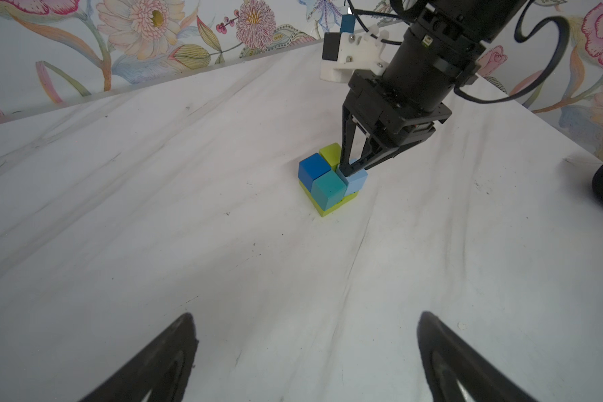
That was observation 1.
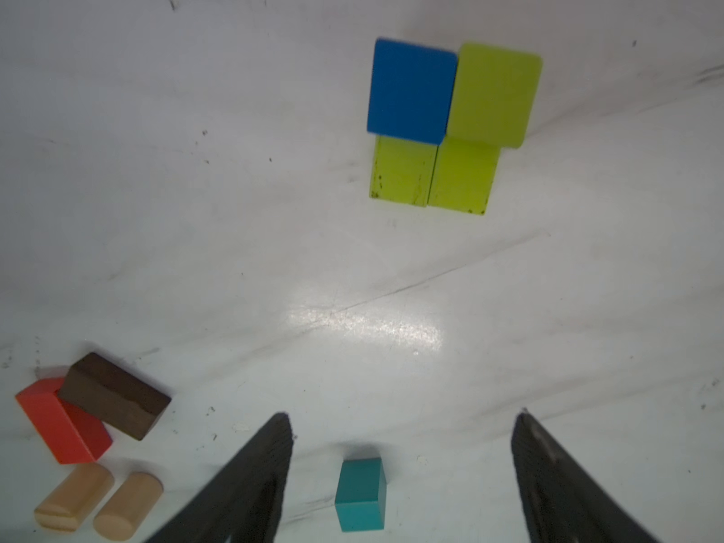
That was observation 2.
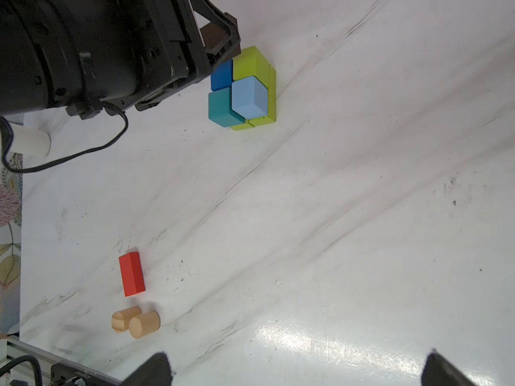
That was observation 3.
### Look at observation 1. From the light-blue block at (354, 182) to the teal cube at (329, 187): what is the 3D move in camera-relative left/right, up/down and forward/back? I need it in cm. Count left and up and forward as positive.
(3.2, -0.7, -1.2)

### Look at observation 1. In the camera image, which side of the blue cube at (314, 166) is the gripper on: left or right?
left

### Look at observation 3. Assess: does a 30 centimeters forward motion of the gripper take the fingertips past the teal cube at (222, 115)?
Yes.

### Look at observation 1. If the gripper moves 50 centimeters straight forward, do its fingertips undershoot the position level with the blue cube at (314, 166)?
No.

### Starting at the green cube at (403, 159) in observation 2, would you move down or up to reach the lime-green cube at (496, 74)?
up

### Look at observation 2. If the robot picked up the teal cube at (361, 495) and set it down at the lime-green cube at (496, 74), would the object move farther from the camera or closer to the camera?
closer

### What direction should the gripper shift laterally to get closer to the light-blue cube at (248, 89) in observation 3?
left

